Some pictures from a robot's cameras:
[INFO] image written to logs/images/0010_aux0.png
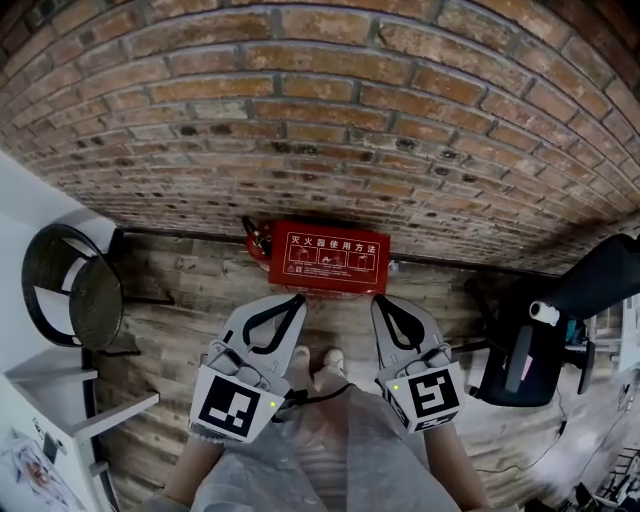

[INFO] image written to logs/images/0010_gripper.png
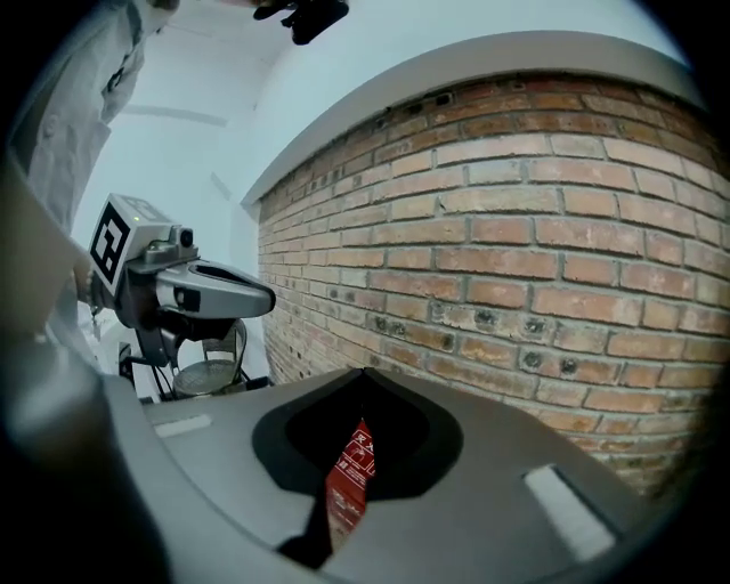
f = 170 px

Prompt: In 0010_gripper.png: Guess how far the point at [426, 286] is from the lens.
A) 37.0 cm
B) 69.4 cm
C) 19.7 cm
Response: A

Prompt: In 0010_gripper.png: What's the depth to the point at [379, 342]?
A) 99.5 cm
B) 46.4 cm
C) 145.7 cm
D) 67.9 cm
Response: B

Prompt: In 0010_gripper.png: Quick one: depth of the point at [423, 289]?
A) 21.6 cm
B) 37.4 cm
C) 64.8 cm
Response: B

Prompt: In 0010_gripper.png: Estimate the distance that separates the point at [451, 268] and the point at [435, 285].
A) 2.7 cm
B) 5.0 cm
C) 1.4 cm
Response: B

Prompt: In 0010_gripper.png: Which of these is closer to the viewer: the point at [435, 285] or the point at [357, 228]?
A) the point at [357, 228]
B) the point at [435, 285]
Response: B

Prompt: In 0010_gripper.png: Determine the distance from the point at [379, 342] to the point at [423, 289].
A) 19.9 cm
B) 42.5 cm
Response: A

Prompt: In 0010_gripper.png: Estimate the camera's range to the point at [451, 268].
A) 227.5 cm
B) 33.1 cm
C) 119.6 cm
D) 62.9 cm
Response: B

